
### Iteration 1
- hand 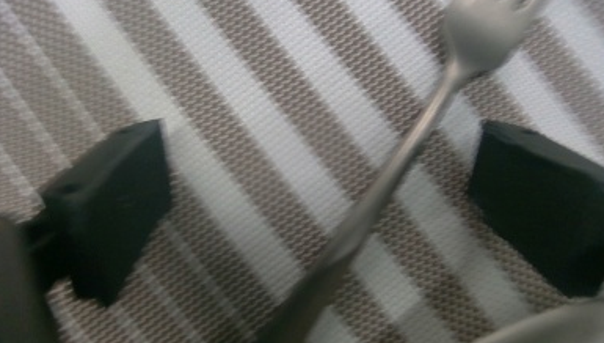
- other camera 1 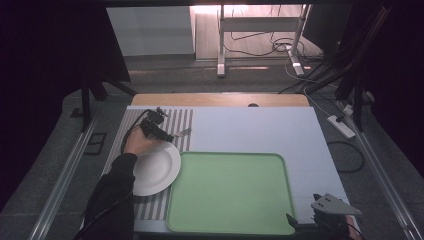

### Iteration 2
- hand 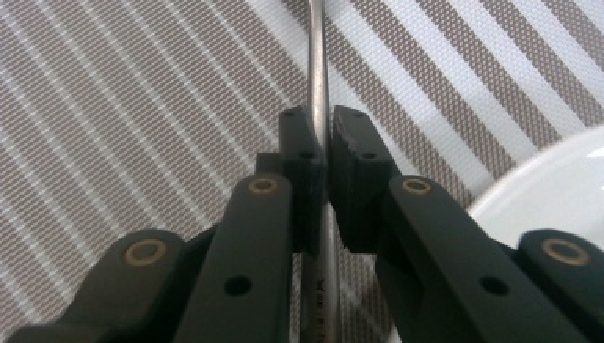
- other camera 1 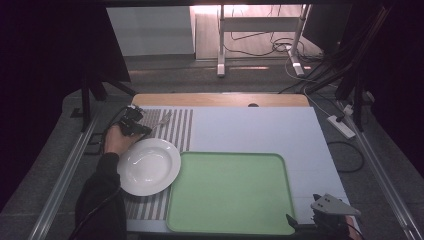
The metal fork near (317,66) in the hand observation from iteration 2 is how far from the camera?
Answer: 110 mm.
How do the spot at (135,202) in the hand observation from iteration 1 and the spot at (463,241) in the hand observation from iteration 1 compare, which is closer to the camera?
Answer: The spot at (135,202) in the hand observation from iteration 1.
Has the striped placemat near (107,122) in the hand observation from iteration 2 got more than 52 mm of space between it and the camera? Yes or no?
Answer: Yes.
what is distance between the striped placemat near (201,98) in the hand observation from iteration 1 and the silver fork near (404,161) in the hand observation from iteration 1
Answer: 60 mm.
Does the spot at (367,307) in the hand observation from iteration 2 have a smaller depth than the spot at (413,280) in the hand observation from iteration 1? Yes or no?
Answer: No.
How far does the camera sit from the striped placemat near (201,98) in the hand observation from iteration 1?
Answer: 97 mm.
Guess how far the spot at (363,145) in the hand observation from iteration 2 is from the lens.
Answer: 89 mm.
